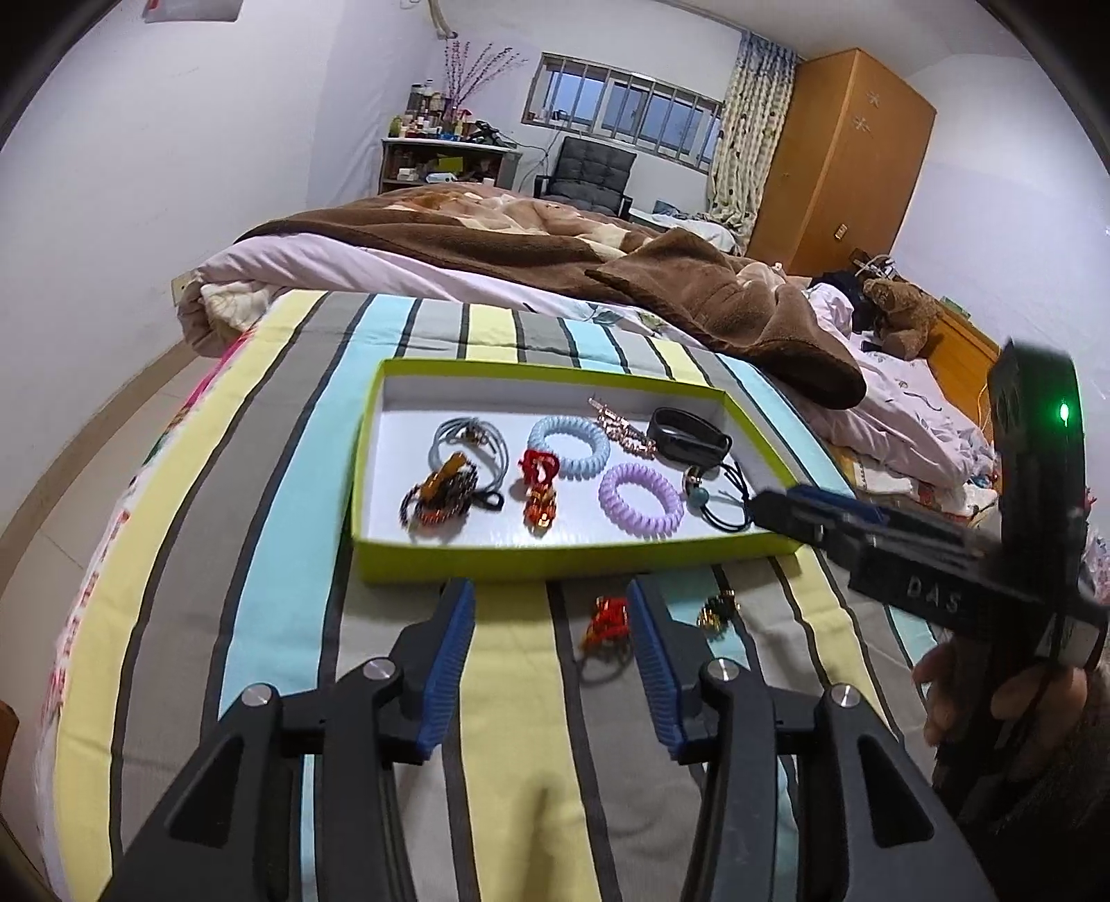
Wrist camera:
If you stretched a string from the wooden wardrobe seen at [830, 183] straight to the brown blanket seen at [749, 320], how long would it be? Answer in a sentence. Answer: The distance of the wooden wardrobe seen at [830, 183] from the brown blanket seen at [749, 320] is about 163.8 cm.
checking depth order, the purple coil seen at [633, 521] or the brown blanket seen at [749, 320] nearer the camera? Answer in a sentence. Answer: Between the purple coil seen at [633, 521] and the brown blanket seen at [749, 320], the one that comes first in depth is the purple coil.
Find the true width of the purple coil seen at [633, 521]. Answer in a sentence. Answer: A gripper closing on the purple coil seen at [633, 521] needs an opening of about 5.3 cm.
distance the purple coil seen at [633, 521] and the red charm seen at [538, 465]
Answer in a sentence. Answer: In the real scene, the purple coil seen at [633, 521] and the red charm seen at [538, 465] are separated by 6.3 cm, point to point.
